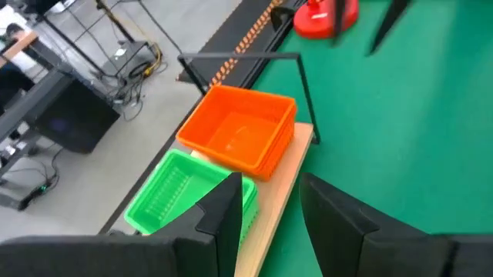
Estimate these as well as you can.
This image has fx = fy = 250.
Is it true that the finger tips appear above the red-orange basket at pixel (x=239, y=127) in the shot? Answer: no
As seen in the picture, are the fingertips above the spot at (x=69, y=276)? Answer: yes
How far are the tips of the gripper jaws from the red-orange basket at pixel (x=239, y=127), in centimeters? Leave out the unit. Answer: 31.8
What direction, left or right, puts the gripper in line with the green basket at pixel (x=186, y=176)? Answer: left
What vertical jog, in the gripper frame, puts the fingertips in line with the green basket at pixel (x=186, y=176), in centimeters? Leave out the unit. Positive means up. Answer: -13.1
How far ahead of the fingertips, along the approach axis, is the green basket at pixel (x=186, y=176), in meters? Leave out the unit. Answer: 0.252
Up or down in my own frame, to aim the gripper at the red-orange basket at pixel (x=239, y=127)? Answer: down
